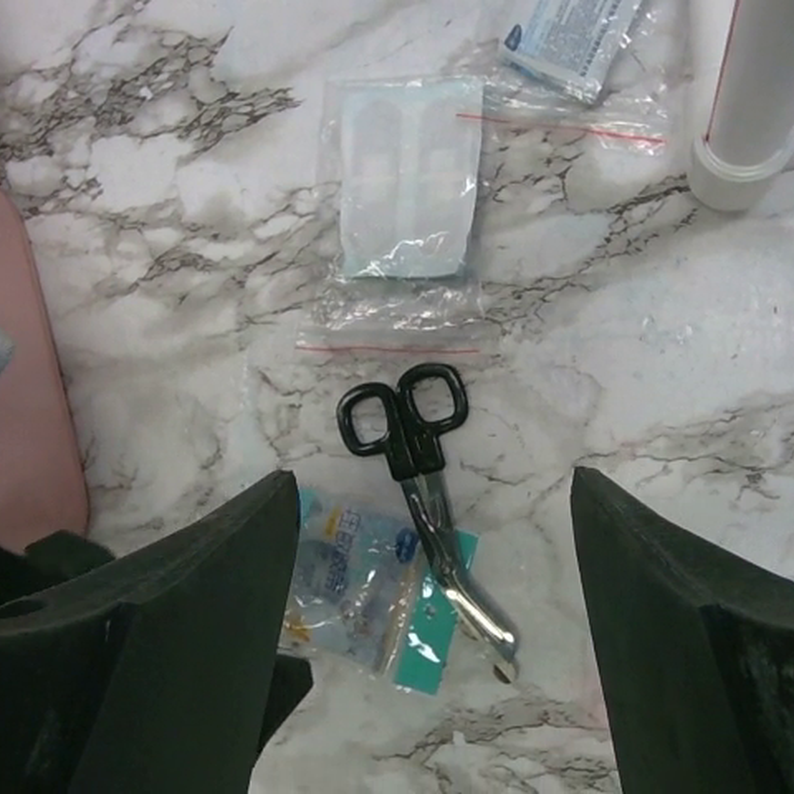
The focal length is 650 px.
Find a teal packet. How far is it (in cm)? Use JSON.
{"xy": [368, 604], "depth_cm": 29.2}
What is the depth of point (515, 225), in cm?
28.6
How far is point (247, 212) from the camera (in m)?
0.322
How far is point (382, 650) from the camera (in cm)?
29.5
